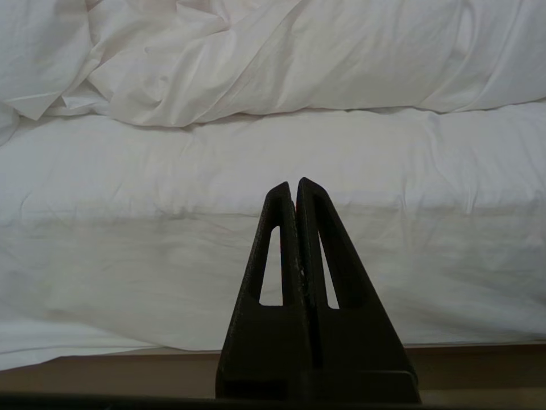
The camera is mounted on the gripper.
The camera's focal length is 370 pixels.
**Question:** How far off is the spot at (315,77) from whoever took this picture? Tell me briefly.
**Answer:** About 0.440 m.

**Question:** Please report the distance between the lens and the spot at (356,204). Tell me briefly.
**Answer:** It's 0.404 m away.

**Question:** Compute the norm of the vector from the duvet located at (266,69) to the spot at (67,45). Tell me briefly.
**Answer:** I'd say 0.241 m.

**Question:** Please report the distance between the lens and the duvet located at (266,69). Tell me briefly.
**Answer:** Estimated at 0.424 m.

